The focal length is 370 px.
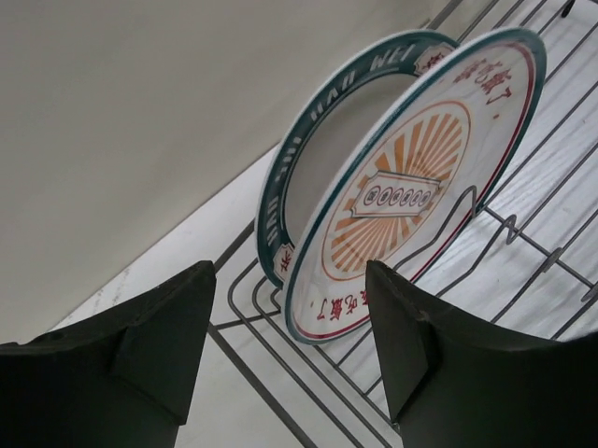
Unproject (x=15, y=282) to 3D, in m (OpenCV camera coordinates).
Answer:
(-0.227, 0.042, 0.287)

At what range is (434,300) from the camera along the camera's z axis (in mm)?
99

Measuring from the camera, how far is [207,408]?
12.69 inches

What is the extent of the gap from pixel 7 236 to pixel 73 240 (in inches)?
1.92

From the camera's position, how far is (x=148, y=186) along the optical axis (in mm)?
293

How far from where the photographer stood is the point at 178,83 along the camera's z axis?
0.745ft

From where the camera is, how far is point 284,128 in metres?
0.343

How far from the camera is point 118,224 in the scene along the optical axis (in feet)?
1.014

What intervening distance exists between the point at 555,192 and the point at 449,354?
288 mm

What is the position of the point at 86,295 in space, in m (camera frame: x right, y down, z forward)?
(-0.218, 0.067, 0.367)

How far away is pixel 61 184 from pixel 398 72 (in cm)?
21.8

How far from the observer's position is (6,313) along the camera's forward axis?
313 millimetres

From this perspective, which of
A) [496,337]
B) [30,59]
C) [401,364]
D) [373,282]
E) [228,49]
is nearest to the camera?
[496,337]

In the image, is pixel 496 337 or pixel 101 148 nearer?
pixel 496 337

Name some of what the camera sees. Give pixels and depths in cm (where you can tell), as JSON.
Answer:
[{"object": "teal-banded plate", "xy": [280, 205], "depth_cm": 19.2}, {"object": "sunburst plate", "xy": [411, 187]}]

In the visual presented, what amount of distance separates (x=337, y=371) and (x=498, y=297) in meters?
0.142

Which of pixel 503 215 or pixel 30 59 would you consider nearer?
pixel 30 59

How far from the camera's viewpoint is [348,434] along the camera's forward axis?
0.289 meters
